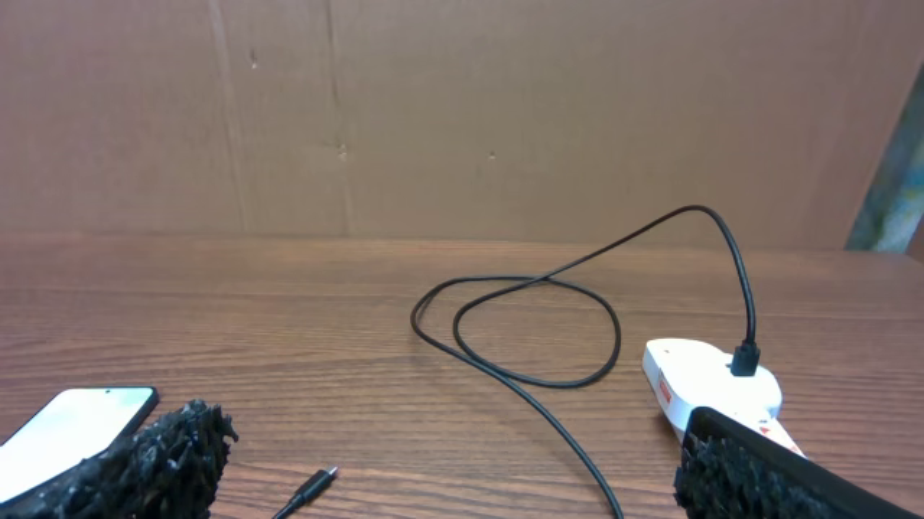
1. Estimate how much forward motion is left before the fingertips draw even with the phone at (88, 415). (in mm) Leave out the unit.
184
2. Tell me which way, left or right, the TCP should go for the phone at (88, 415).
left
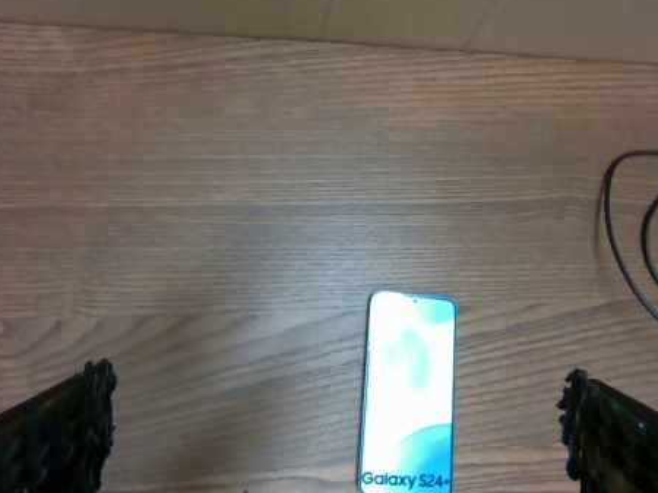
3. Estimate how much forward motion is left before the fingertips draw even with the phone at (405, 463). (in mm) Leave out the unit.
184
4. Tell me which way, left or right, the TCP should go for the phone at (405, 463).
right
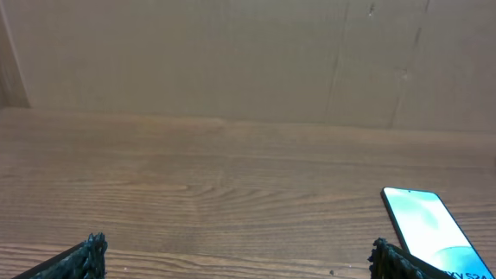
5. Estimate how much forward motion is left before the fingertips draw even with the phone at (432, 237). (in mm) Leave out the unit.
181
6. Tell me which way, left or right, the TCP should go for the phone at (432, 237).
right
